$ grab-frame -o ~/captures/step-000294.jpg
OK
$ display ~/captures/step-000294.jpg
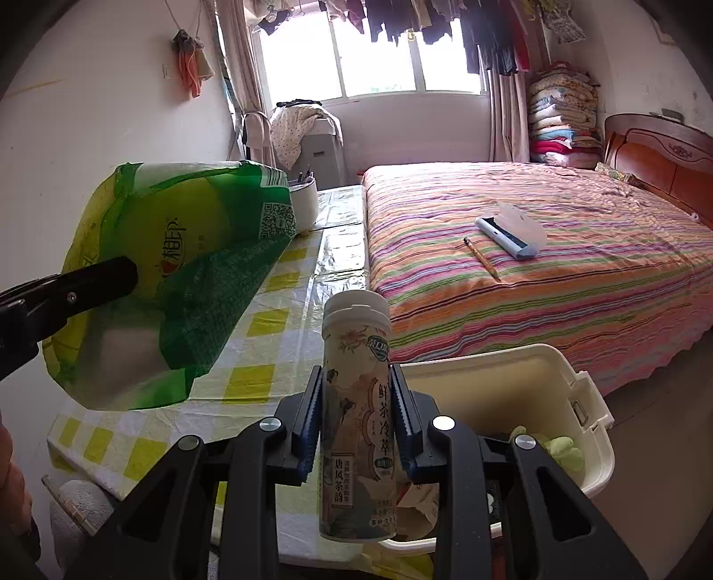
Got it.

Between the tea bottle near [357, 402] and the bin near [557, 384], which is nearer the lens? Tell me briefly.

Closer: the tea bottle

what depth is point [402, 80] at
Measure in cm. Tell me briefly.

About 203.3 centimeters.

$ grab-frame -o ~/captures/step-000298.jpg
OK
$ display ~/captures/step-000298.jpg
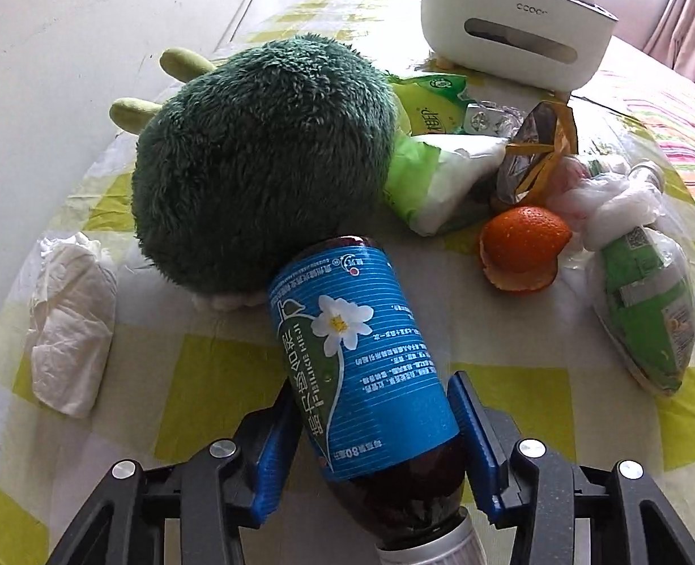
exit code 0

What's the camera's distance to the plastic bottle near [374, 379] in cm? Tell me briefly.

8.5 centimeters, roughly.

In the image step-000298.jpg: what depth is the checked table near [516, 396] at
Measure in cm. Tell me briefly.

Looks like 12.3 centimeters.

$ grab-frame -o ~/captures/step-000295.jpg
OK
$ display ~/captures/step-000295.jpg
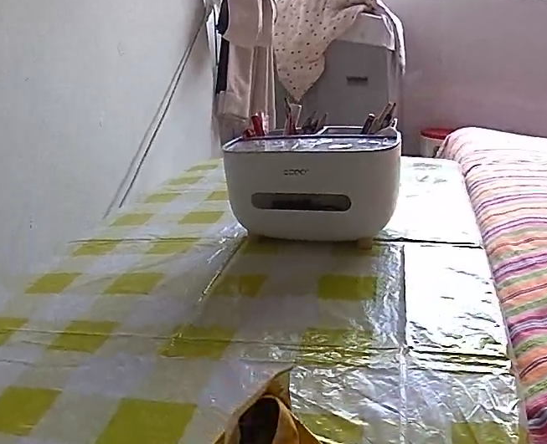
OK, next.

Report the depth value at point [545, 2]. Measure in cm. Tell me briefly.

Estimated at 228.5 centimeters.

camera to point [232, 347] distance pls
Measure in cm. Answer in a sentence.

It's roughly 40.1 centimeters from the lens.

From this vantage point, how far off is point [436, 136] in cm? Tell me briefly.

248.7 centimeters, roughly.

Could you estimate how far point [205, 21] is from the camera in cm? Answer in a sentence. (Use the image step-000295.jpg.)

It's roughly 169.2 centimeters from the lens.

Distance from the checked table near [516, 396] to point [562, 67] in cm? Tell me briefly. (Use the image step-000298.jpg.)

roughly 31.9 centimeters

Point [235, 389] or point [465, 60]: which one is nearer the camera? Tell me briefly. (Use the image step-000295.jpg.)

Point [235, 389].

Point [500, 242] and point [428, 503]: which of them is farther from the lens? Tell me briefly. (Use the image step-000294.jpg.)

Probably point [500, 242].

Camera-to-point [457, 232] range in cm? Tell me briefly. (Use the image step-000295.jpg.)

Around 62.9 centimeters.

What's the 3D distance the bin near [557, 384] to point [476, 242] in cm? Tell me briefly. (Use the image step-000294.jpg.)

Straight line: 29.7 centimeters.

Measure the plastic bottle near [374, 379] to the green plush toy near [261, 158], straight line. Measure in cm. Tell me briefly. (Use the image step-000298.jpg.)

About 6.6 centimeters, straight-line.

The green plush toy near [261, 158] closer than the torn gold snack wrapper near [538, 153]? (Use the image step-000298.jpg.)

yes

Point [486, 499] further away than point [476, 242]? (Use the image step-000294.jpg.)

no

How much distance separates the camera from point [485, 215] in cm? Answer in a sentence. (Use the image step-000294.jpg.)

It's roughly 55.9 centimeters from the lens.

